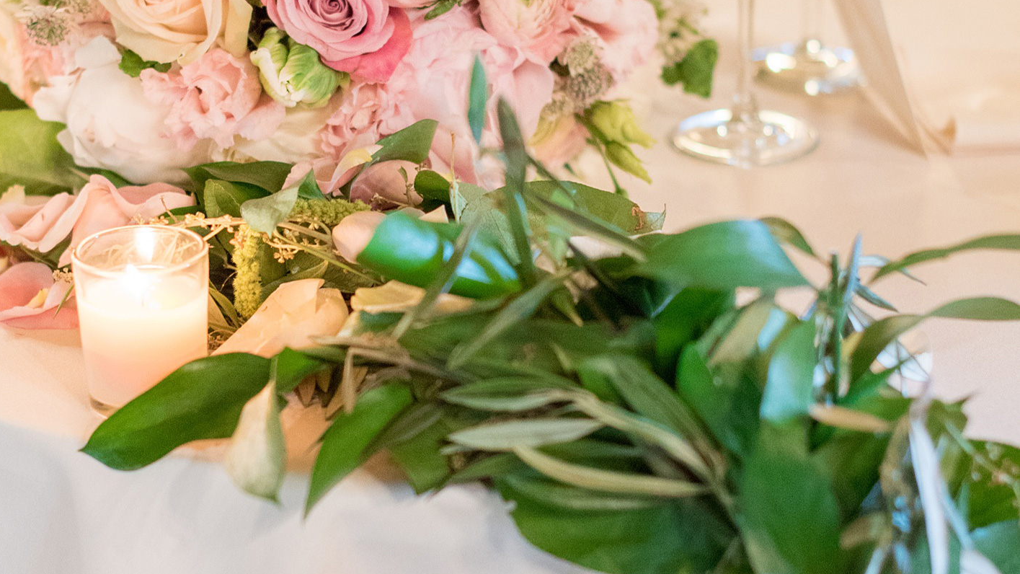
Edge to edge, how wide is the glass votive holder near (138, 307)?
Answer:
Around 4.8 cm.
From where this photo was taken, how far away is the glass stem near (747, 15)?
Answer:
Around 118.5 cm.
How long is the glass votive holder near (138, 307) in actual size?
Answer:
Around 6.8 cm.
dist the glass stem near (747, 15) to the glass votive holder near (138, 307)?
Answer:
Around 36.3 cm.
